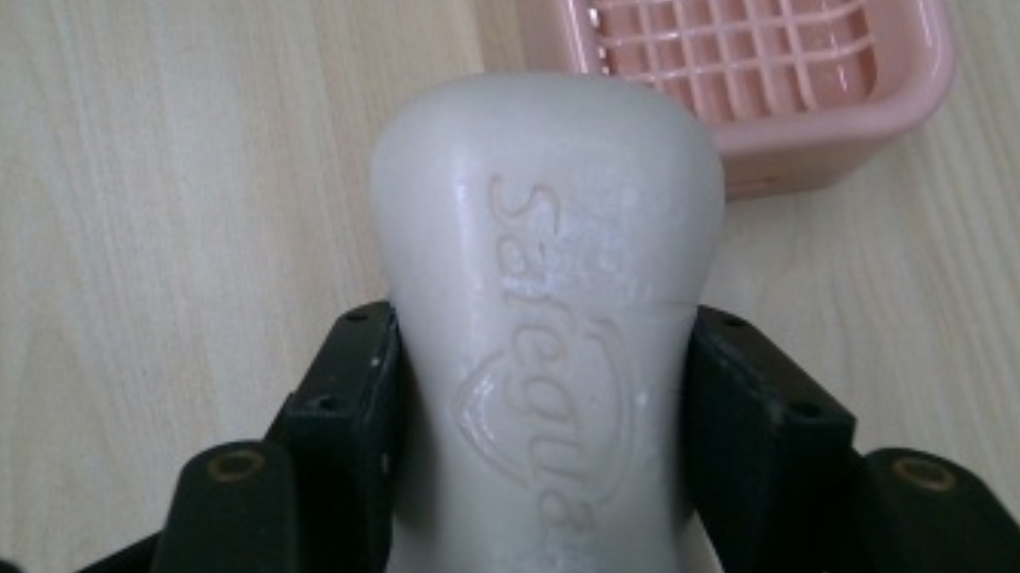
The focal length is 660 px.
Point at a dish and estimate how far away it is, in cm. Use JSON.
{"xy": [799, 105], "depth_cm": 14.4}
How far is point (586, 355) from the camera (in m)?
0.070
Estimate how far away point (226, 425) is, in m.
0.157
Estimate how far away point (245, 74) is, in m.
0.171
